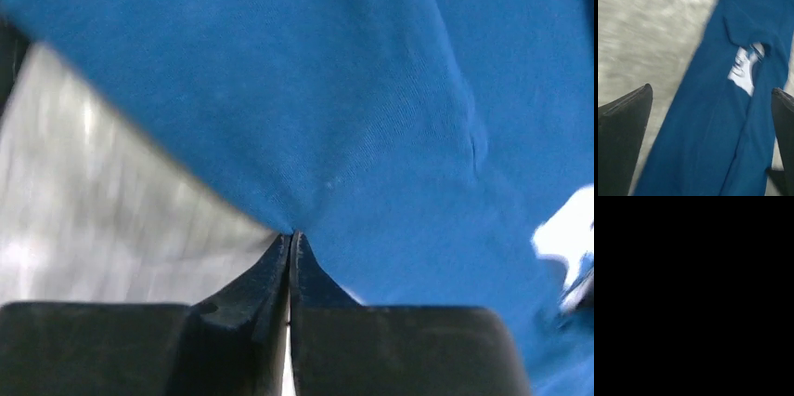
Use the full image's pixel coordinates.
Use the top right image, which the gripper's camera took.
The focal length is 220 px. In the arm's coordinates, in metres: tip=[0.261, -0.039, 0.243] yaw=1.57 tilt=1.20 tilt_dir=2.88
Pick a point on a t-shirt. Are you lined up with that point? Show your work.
T-shirt: at (726, 115)
Where the gripper would land if it went straight down: (631, 106)
Gap right in the image ≈ 0.174 m
Gap up in the image ≈ -0.010 m
Image right, in the arm's axes = (cos(yaw), sin(yaw)) = (cos(1.57), sin(1.57)) = (0.001, 1.000)
Image up, in the arm's axes = (-sin(yaw), cos(yaw)) = (-1.000, 0.001)
Move = gap right × image right + gap up × image up = 0.174 × (0.001, 1.000) + (-0.010) × (-1.000, 0.001) = (0.010, 0.174) m
Goal = tip + move = (0.261, -0.039) + (0.010, 0.174) = (0.271, 0.135) m
Length of the move = √(0.010² + 0.174²) = 0.174 m
Lined up (within 0.02 m)? 0.174 ≥ 0.02, so no
